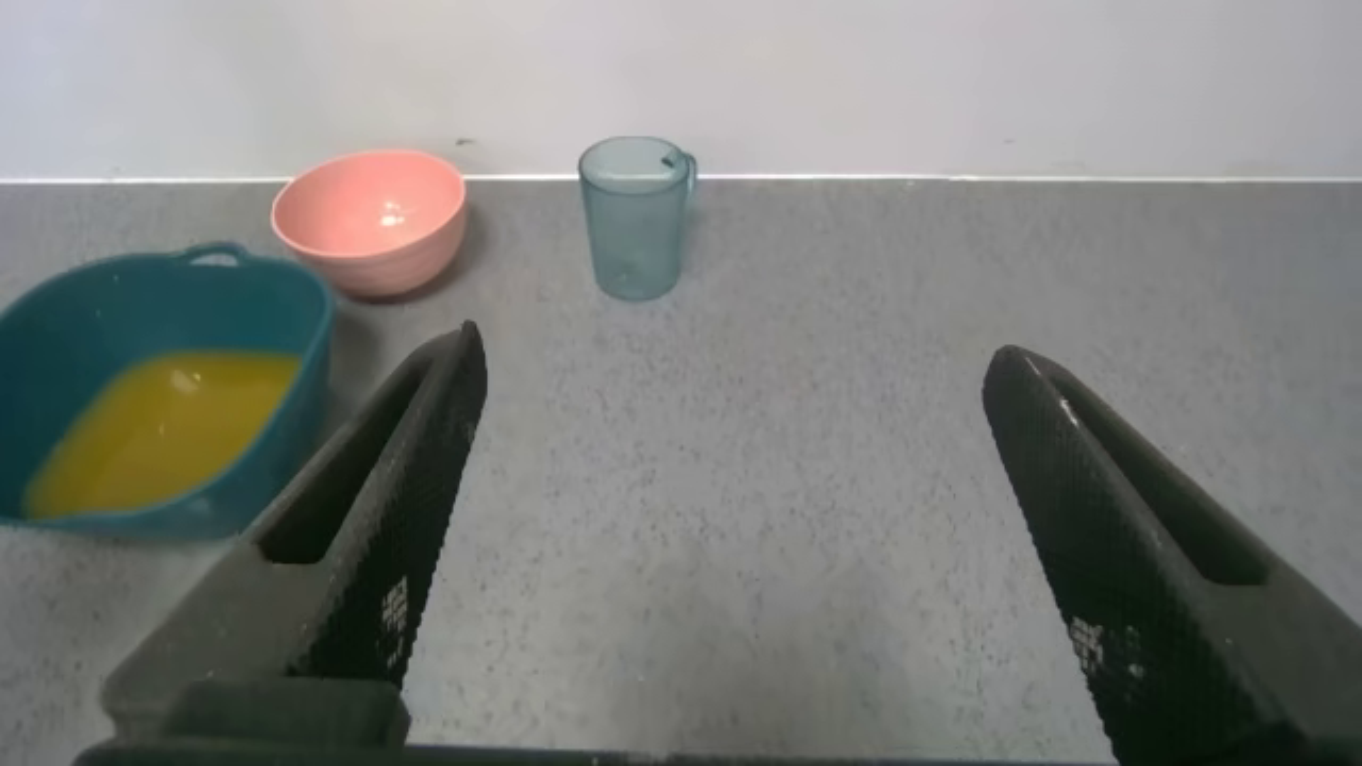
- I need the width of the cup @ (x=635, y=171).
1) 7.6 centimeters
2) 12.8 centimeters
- 1) 7.6 centimeters
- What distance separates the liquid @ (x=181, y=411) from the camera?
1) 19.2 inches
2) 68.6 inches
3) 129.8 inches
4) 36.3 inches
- 1) 19.2 inches
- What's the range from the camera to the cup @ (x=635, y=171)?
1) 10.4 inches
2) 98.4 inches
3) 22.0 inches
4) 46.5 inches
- 3) 22.0 inches
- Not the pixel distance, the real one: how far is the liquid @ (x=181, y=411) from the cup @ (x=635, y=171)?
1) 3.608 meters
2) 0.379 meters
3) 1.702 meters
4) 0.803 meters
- 2) 0.379 meters
